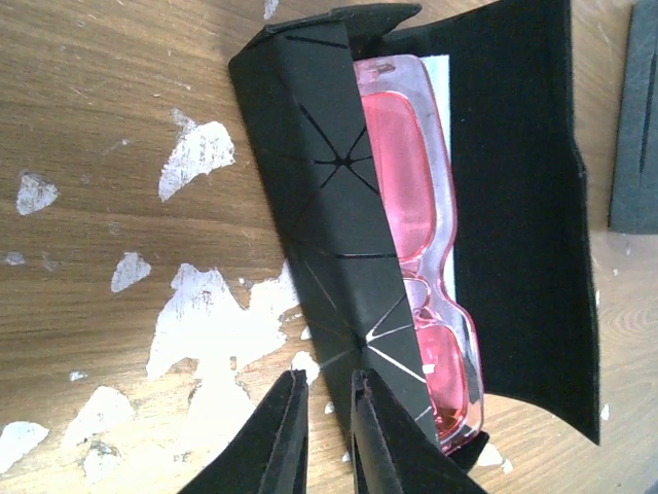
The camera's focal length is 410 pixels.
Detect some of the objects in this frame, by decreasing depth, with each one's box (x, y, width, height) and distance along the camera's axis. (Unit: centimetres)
- dark gray plastic object: [610, 0, 48, 235], 27.6 cm
- pink sunglasses: [355, 55, 128, 398], 11.9 cm

